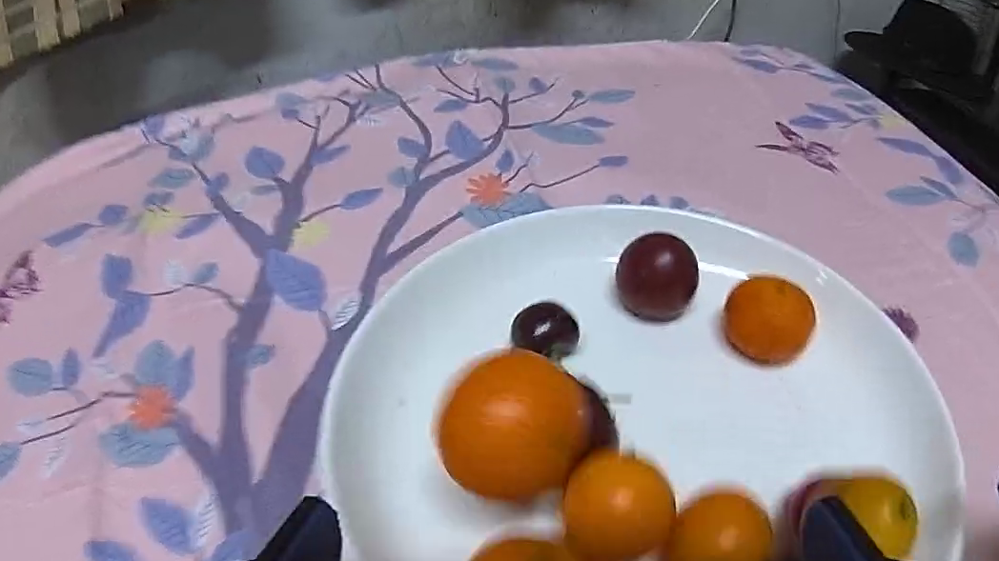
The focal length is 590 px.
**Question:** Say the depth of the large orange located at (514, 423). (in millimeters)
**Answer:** 174 mm.

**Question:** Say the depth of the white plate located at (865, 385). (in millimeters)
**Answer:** 250 mm.

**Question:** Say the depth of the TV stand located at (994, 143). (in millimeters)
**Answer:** 825 mm.

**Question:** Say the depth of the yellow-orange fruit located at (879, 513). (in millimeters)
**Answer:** 171 mm.

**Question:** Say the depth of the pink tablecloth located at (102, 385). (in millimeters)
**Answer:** 230 mm.

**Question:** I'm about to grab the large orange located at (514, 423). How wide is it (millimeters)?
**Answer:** 46 mm.

